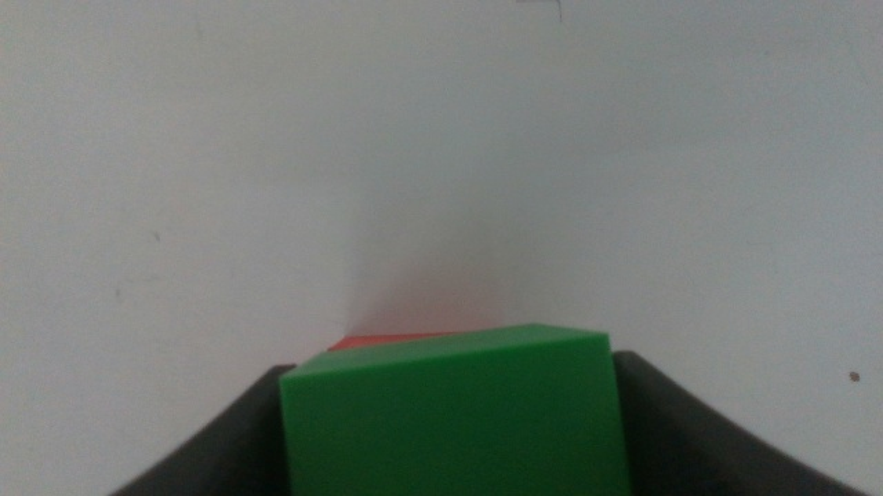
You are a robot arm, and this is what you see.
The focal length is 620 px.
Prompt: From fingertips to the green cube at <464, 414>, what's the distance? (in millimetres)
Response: 20 millimetres

